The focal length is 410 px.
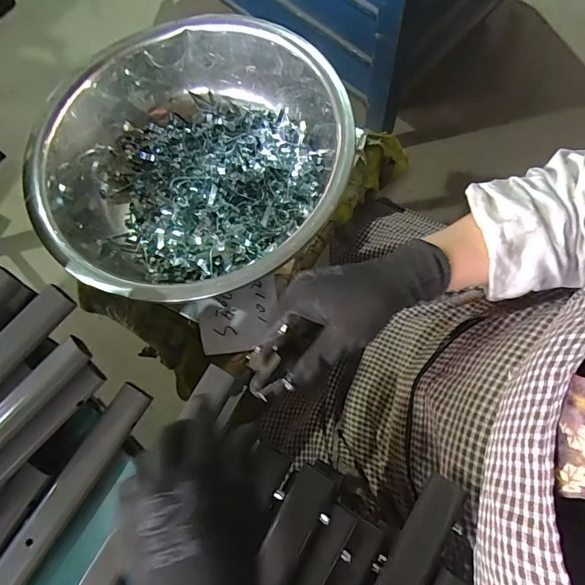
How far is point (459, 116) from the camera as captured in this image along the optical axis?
1.279m

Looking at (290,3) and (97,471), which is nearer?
(97,471)

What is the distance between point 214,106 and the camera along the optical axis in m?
0.608

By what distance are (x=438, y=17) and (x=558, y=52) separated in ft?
2.001

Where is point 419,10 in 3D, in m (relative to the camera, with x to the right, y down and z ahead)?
(0.305, -0.675, 0.953)

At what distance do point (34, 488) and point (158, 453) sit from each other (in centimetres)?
17.0

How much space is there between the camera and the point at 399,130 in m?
1.260

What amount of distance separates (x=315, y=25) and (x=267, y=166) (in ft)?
2.313

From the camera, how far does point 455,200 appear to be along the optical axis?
120.2 cm

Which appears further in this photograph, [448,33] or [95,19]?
[95,19]

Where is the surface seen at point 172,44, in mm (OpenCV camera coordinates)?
(-159, -333, 561)

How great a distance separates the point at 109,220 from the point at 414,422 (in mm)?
465

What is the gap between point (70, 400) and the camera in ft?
1.126

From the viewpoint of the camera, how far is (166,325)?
53.7 centimetres

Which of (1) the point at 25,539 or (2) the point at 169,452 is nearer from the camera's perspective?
(2) the point at 169,452

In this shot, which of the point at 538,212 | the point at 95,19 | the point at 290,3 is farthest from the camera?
the point at 95,19

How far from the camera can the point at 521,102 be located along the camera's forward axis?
1.277 metres

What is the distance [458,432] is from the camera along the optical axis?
32.1cm

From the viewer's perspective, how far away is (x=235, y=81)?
1.919 ft

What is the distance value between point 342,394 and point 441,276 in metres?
0.261

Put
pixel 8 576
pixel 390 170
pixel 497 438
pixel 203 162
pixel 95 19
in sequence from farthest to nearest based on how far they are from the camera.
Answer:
pixel 95 19, pixel 390 170, pixel 203 162, pixel 8 576, pixel 497 438

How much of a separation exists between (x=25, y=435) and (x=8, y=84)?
1.558m

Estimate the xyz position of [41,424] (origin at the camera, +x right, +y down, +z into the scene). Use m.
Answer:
(-0.198, 0.105, 0.341)
